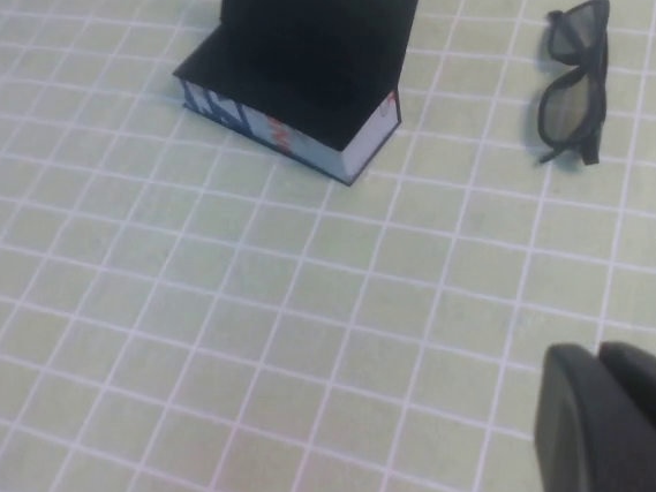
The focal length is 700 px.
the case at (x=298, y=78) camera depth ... 20.1 in
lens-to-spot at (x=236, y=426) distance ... 16.6 in
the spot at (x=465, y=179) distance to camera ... 19.2 in
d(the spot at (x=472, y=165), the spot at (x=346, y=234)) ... 4.0 in
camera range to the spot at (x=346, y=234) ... 19.0 in
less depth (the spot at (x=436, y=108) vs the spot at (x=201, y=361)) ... The spot at (x=201, y=361)
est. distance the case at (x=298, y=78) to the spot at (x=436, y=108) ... 4.1 in
